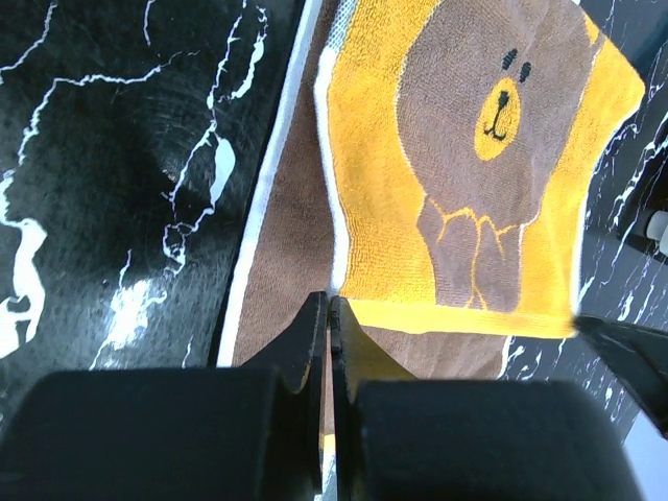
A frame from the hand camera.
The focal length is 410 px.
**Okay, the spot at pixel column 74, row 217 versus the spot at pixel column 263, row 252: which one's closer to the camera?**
The spot at pixel column 74, row 217

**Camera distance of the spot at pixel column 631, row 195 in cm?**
Approx. 37.7 cm

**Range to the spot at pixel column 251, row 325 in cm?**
Approx. 19.5 cm

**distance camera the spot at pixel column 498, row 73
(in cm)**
Approx. 22.4 cm

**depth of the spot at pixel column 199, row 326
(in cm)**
Approx. 18.2 cm

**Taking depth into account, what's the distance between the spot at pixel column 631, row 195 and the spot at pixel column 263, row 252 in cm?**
Approx. 36.9 cm

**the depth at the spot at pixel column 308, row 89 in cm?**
Approx. 17.1 cm

